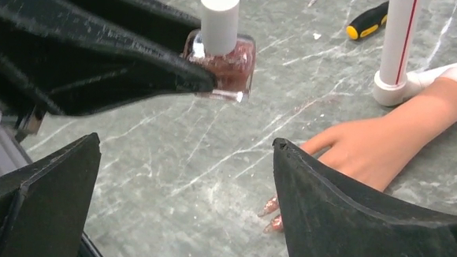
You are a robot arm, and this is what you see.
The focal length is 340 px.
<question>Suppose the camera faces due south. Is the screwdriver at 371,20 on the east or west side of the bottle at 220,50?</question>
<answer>West.</answer>
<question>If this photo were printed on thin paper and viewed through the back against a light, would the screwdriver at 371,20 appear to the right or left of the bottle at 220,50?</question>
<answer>Left.</answer>
